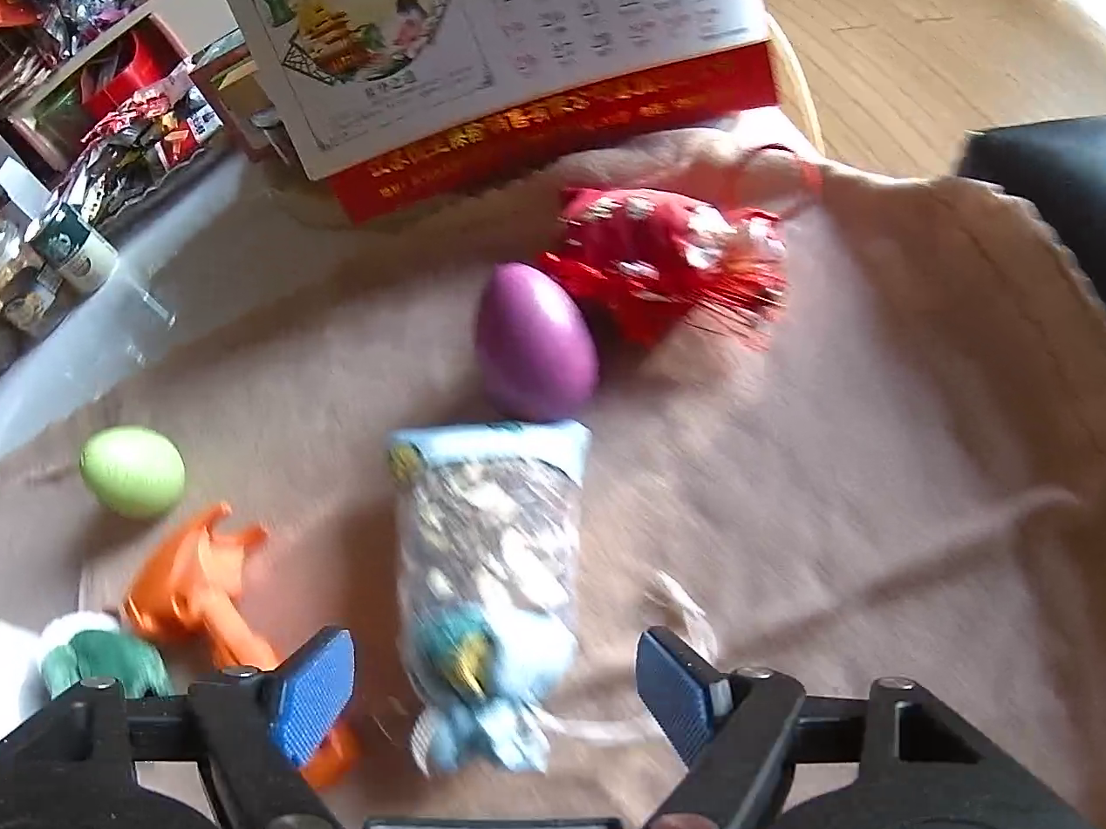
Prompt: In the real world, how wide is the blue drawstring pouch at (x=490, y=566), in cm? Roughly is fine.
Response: 6 cm.

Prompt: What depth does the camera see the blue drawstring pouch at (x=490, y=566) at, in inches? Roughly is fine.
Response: 8 in.

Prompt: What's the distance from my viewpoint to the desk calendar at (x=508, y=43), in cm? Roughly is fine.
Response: 23 cm.

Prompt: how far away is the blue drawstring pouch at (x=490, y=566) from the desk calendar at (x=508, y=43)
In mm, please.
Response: 216 mm.

